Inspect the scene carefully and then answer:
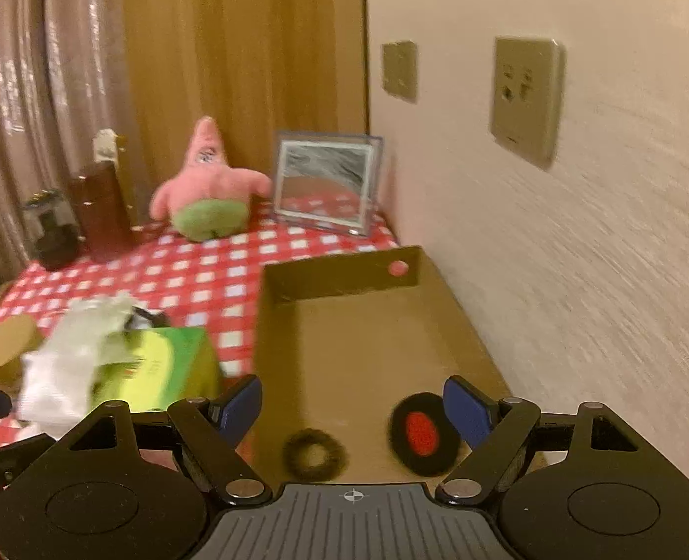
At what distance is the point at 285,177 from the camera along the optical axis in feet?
2.233

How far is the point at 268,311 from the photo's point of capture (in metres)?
0.433

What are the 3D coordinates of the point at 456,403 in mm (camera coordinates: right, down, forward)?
(41, 45, 125)

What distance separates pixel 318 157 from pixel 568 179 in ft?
1.647

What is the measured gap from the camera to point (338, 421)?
0.340m

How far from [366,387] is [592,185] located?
28.6 cm

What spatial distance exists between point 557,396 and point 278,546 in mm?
254

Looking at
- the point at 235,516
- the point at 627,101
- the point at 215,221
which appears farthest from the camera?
the point at 215,221

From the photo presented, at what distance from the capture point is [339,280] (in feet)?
1.630

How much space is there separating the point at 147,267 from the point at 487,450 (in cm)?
68.1

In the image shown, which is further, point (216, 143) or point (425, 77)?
point (216, 143)

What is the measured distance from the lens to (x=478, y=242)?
1.139 feet

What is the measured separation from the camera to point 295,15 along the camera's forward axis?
0.600 meters

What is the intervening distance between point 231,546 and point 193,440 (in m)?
0.037

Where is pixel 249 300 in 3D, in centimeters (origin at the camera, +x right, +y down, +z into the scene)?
(-13.6, 2.8, 52.0)

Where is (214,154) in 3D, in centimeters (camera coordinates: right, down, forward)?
(-25.8, -25.0, 67.6)

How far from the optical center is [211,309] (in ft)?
1.658

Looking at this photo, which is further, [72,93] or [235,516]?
[72,93]

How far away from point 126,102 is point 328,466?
5.536 ft

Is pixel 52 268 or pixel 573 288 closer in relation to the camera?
pixel 573 288

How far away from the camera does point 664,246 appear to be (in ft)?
0.424

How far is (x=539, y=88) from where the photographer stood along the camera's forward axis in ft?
0.656

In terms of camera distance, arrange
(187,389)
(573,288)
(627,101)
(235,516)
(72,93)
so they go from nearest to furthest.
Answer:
(235,516) < (627,101) < (573,288) < (187,389) < (72,93)
